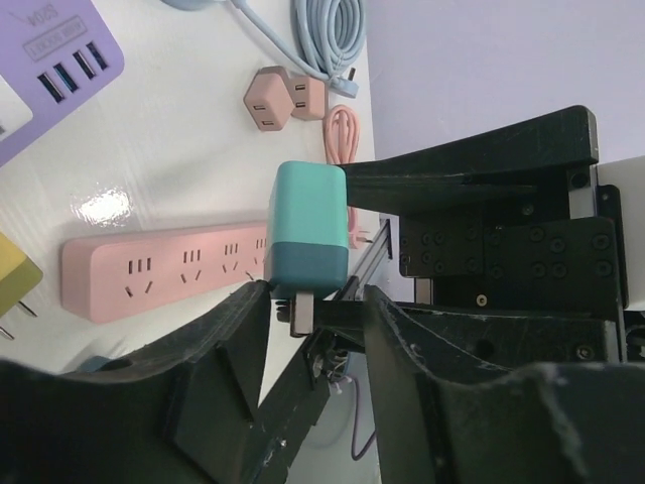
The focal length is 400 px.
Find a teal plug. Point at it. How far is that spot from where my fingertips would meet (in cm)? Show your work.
Where the fingertips would meet: pixel (314, 288), depth ≈ 15.0 cm
Teal plug: pixel (307, 252), depth ≈ 13.3 cm
Ahead = object depth - fingertip depth = 13.3 - 15.0 = -1.7 cm
Right of the fingertips ≈ -0.2 cm
Down from the fingertips ≈ -1.4 cm
Straight-line distance = √(ahead² + right² + down²) = √((-1.7)² + (-0.2)² + (-1.4)²) = 2.2 cm
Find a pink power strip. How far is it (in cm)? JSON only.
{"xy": [117, 276], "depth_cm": 21.5}
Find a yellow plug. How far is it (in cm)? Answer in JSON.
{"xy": [21, 274], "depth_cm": 17.2}
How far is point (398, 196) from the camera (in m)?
0.178
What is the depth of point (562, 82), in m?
0.600
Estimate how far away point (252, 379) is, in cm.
11.1
